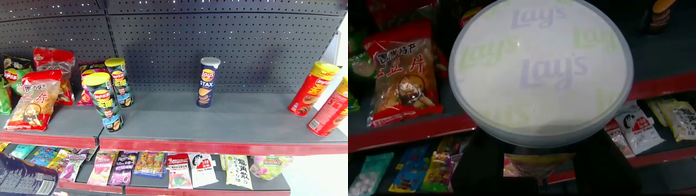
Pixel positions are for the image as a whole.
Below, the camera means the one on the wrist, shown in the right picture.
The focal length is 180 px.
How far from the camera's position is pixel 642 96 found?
393 mm

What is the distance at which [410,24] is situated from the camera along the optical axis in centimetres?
48.5

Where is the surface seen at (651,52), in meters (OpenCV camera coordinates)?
(0.333, -0.129, 0.457)

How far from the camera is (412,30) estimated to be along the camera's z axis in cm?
47.8

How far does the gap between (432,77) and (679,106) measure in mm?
983

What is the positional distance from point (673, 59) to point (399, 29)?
71.0cm

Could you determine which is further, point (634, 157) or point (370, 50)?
point (634, 157)

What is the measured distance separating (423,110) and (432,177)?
0.466 metres

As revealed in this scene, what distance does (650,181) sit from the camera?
38.42 inches

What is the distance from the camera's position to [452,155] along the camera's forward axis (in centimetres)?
77.8

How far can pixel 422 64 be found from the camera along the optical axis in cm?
44.1

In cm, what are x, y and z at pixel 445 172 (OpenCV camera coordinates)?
(-33.2, 29.9, 75.2)

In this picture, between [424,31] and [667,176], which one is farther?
[667,176]

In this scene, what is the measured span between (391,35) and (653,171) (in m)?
1.355

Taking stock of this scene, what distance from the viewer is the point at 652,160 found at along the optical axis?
69.3cm

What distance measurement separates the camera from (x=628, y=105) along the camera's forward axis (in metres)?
0.782

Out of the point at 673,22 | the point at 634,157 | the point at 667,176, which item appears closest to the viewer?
the point at 673,22

